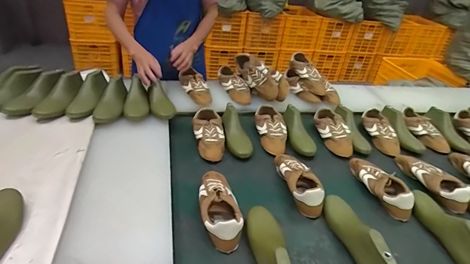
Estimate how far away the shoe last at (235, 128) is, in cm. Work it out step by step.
Edges: (226, 104), (250, 156)
Actual size across the line of sight ≈ 20.7 cm
Apparent size = √((250 - 226)² + (156 - 104)²) = 57 px
Focal length ≈ 300 px
Distance = focal length × actual size / apparent size = 300 × 20.7 / 57 = 108.9 cm
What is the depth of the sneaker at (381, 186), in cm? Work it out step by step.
Edges: (352, 157), (409, 219)
Actual size across the line of sight ≈ 26.2 cm
Apparent size = √((409 - 352)² + (219 - 157)²) = 84 px
Distance = focal length × actual size / apparent size = 300 × 26.2 / 84 = 93.6 cm
